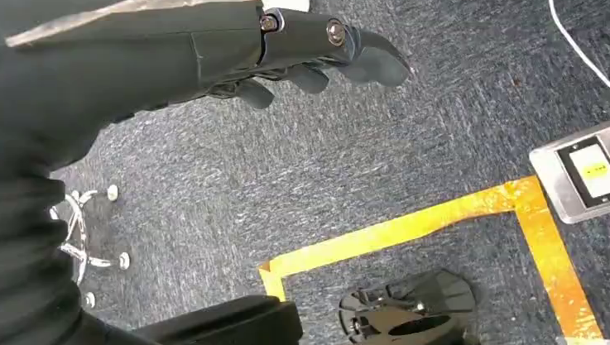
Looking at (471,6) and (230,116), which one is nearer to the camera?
(471,6)

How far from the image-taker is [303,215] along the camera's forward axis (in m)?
0.684

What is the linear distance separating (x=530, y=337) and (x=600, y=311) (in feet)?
0.300

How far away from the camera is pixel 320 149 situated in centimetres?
67.9

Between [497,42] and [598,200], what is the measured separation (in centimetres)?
26.5

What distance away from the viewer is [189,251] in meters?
0.833

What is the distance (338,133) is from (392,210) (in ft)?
0.569

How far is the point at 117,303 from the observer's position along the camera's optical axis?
37.39 inches

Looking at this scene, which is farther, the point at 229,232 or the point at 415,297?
the point at 229,232

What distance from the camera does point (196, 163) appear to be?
0.848m

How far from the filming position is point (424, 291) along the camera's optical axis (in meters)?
0.546

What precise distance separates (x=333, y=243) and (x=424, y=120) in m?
0.268

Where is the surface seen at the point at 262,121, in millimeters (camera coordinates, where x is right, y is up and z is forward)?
(-90, 110, 758)

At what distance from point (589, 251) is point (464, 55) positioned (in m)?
0.330

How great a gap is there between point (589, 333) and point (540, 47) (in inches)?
15.51

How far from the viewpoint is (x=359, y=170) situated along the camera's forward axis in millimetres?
633

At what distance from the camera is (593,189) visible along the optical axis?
0.459 m

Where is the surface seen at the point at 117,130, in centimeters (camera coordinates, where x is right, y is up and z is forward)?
(-53.9, 12.2, 102.1)

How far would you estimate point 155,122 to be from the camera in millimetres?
942

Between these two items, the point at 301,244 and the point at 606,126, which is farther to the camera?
the point at 301,244

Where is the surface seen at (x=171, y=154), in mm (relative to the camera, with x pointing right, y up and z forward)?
(-336, 46, 897)
